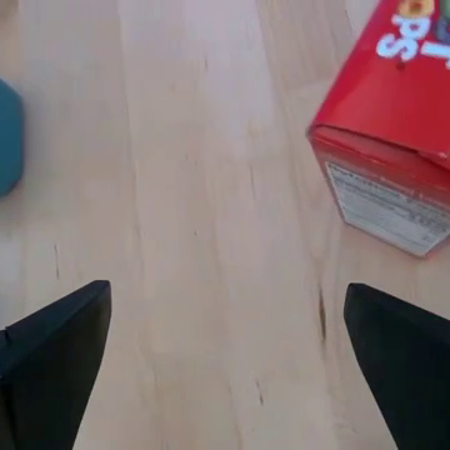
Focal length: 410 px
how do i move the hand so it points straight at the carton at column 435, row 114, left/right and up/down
right by 0.041 metres; up by 0.049 metres
